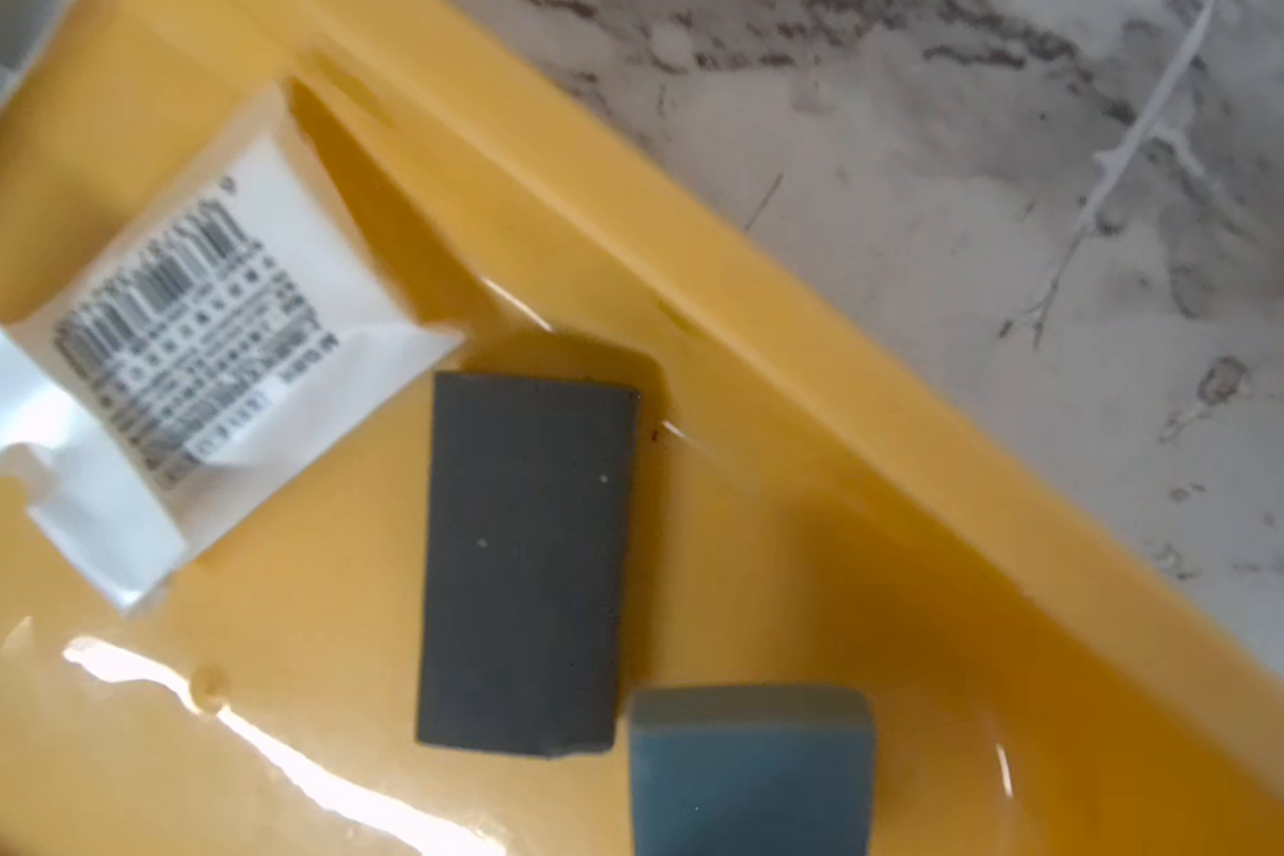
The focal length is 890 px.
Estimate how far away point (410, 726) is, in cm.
12.2
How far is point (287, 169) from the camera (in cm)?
10.5
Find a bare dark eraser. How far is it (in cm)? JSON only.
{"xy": [536, 442], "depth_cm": 11.0}
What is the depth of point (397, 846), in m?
0.12
